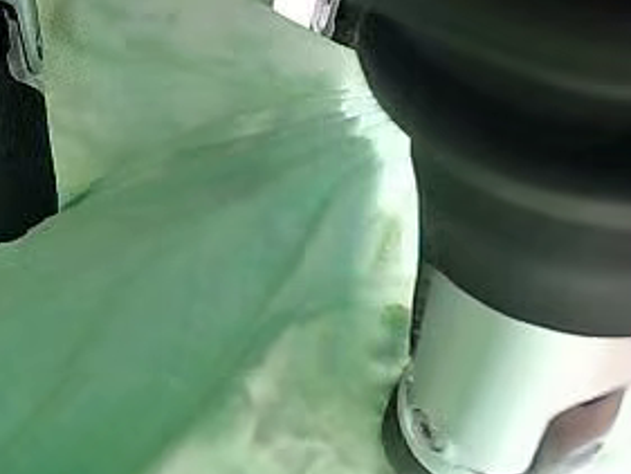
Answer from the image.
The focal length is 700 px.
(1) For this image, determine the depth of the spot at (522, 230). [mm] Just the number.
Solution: 67
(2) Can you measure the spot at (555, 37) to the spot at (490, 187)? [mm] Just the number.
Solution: 15
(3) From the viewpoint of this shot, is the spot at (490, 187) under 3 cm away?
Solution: No.
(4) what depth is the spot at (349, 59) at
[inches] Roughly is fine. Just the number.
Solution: 5
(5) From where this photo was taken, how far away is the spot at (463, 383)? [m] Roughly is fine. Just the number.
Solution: 0.09
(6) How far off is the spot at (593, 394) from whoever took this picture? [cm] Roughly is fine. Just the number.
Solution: 8
